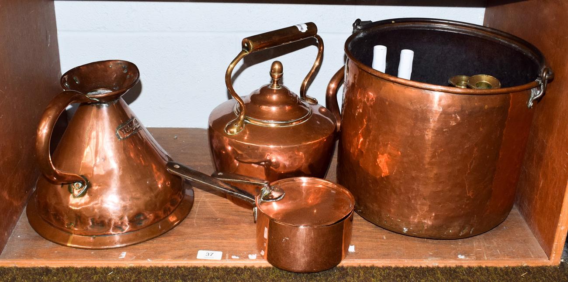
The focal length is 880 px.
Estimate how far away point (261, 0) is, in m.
1.564
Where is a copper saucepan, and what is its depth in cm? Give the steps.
Position in the image: (291, 217)
Opposite edges: (170, 161), (348, 243)
Size in the image = √((348 − 170)² + (243 − 161)²) = 196 px
True size ≈ 28.7 cm
Depth = focal length × true size ÷ size in the image = 880 × 28.7 ÷ 196 = 128.9 cm
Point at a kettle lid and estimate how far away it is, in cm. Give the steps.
Position in the image: (275, 103)
Opposite edges: (236, 103), (310, 107)
Size in the image = √((310 − 236)² + (107 − 103)²) = 74 px
True size ≈ 11.6 cm
Depth = focal length × true size ÷ size in the image = 880 × 11.6 ÷ 74 = 137.9 cm
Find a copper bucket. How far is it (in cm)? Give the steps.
Position in the image: (435, 126)
Opposite edges: (412, 234), (458, 22)
Size in the image = √((458 − 412)² + (234 − 22)²) = 217 px
True size ≈ 32.4 cm
Depth = focal length × true size ÷ size in the image = 880 × 32.4 ÷ 217 = 131.4 cm
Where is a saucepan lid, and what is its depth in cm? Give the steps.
Position in the image: (308, 202)
Opposite edges: (256, 202), (354, 202)
Size in the image = 354 − 256 = 98 px
True size ≈ 14.6 cm
Depth = focal length × true size ÷ size in the image = 880 × 14.6 ÷ 98 = 131.1 cm
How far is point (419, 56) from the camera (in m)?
1.505
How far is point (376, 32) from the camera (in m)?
1.458
